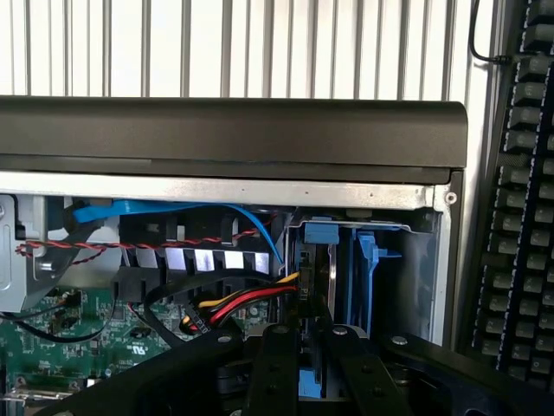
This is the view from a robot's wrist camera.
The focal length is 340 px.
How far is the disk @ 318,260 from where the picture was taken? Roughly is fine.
Close to 17cm.

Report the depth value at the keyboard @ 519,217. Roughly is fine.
About 28cm.

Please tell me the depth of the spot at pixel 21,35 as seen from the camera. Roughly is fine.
Somewhere near 34cm.

